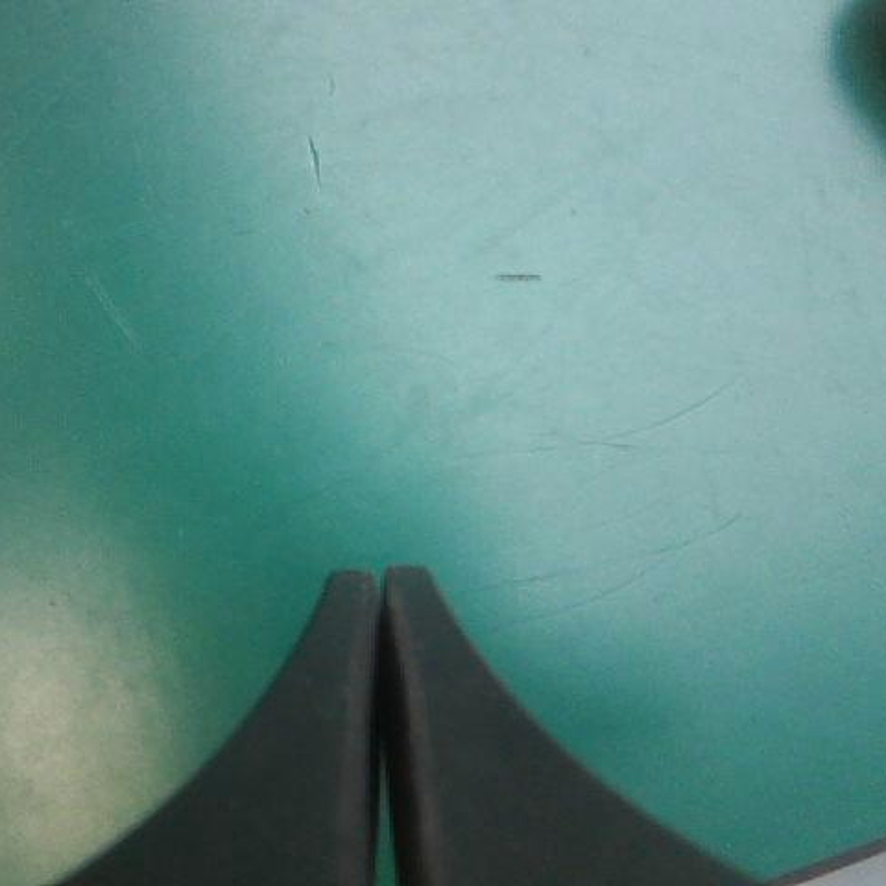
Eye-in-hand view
Prompt: Sideways, where's the teal-green cover at (344, 279) compared to the fingertips? I need it in meters.
Response: 0.007 to the left

Prompt: If the hand keeps moving straight where it points, how far until the fingertips are level with the teal-green cover at (344, 279)? I need it in meters.
Response: 0.087

Prompt: Wrist camera view: which way, up or down, to aim the gripper at the teal-green cover at (344, 279)?
Response: up

